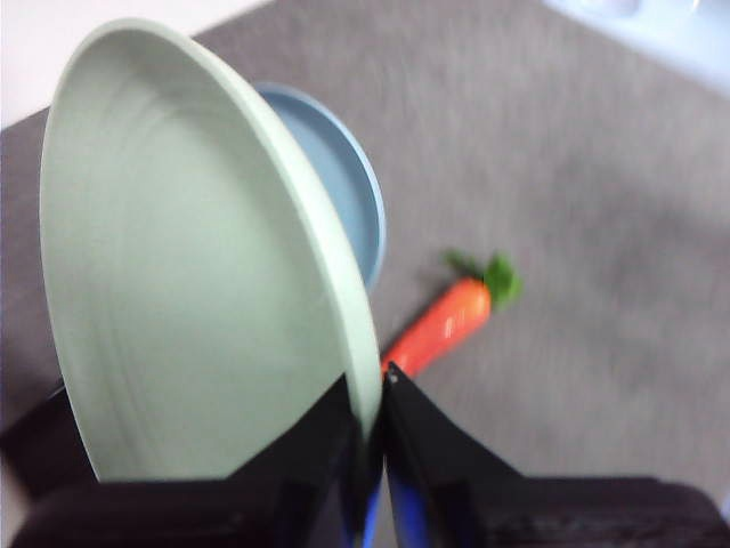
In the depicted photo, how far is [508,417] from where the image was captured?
0.445 m

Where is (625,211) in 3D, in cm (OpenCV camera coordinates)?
(27.8, -6.9, 57.4)

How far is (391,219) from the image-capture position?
549 millimetres

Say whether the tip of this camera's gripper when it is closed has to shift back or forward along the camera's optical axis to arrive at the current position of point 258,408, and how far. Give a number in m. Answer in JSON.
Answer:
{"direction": "forward", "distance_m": 0.042}

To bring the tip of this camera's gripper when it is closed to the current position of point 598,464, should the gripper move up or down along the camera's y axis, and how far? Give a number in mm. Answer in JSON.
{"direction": "down", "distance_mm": 126}

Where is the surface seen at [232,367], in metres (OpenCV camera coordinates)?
(-0.047, 0.031, 0.171)

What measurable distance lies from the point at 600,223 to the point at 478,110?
0.207 meters

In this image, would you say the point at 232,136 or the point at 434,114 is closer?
the point at 232,136

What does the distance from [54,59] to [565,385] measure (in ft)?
2.081

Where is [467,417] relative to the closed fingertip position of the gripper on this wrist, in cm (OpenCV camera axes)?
(7.9, 9.2, 32.1)

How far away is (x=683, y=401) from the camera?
46.0 centimetres

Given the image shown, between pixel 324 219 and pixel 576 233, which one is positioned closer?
pixel 324 219

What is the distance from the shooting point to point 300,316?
0.484 feet

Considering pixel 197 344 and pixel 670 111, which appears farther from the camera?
pixel 670 111

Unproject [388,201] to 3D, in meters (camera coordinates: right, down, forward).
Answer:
(0.016, -0.080, 0.562)

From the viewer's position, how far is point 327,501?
0.263 ft

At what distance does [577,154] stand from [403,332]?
319 millimetres

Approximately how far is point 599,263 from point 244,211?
1.525 ft

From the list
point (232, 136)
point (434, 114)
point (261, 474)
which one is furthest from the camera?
point (434, 114)

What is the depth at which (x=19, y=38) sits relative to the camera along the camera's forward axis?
0.535 m

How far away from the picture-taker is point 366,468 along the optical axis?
0.355ft

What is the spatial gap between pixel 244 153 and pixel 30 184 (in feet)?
1.649

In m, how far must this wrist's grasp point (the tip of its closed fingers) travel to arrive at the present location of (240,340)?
0.062

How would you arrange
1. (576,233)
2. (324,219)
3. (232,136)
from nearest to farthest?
1. (324,219)
2. (232,136)
3. (576,233)

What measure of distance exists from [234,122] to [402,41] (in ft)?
2.087

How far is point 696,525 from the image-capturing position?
52 millimetres

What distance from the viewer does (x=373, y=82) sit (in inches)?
26.07
